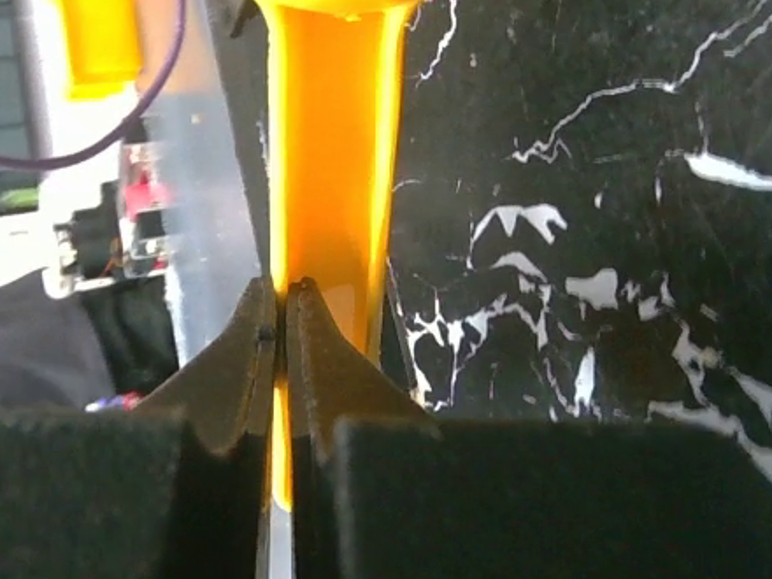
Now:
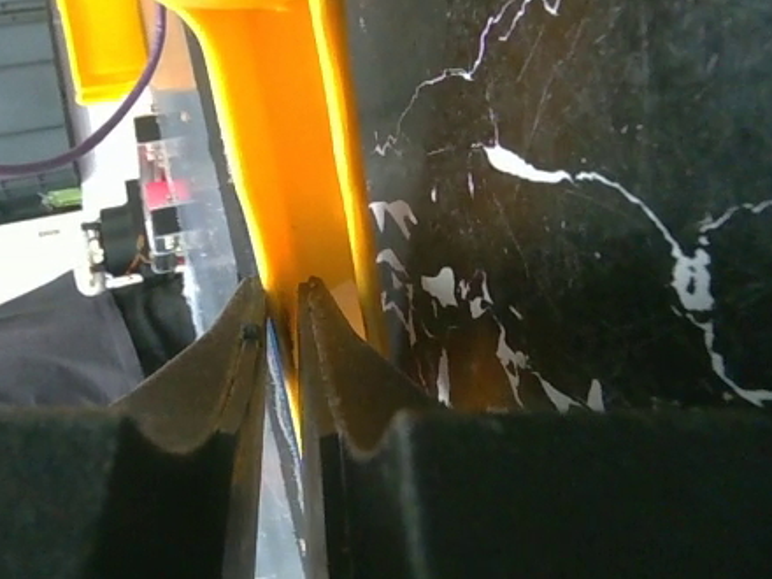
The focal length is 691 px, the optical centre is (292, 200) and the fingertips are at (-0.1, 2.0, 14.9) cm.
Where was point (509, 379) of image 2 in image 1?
[688, 377]
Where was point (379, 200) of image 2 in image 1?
[511, 205]
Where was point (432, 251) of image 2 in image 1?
[587, 255]
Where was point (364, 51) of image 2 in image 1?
[511, 61]
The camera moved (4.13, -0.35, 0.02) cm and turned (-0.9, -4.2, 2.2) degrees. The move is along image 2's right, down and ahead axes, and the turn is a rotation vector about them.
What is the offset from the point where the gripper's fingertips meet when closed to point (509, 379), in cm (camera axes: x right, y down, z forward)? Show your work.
Same point in image 1: (688, 377)
Lens distortion: small
Corrected for the turn = (688, 377) rotated by (0.9, 4.2, -2.2) degrees = (763, 357)
Disparity in x = 763 - 509 = 254 px
Pixels from centre = 763 - 292 = 471 px
Depth = (focal length * move right - pixels from centre * move ahead) / disparity = (691 * 4.13 - 471 * 0.02) / 254 = (2853.83 - 9.42) / 254 = 2844.41 / 254 = 11.2 cm
Right of the camera = (x - centre x) * depth / focal length = (509 - 292) * 11.2 / 691 = 3.5 cm
Down from the camera = (y - centre y) * depth / focal length = (379 - 200) * 11.2 / 691 = 2.9 cm
From the fingertips = (right, down, depth) - fingertips = (3.5, 2.9, 11.2) - (-0.1, 2.0, 14.9) = (3.6, 0.9, -3.7) cm
Is that point where the fingertips would close? no
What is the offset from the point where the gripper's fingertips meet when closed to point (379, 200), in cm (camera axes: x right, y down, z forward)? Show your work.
Same point in image 1: (511, 205)
Lens distortion: small
Corrected for the turn = (511, 205) rotated by (0.9, 4.2, -2.2) degrees = (568, 185)
Disparity in x = 568 - 379 = 189 px
Pixels from centre = 568 - 292 = 276 px
Depth = (focal length * move right - pixels from centre * move ahead) / disparity = (691 * 4.13 - 276 * 0.02) / 189 = (2853.83 - 5.52) / 189 = 2848.31 / 189 = 15.1 cm
Right of the camera = (x - centre x) * depth / focal length = (379 - 292) * 15.1 / 691 = 1.9 cm
Down from the camera = (y - centre y) * depth / focal length = (200 - 200) * 15.1 / 691 = 0.0 cm
From the fingertips = (right, down, depth) - fingertips = (1.9, 0.0, 15.1) - (-0.1, 2.0, 14.9) = (2.0, -2.0, 0.2) cm
Is that point where the fingertips would close? no
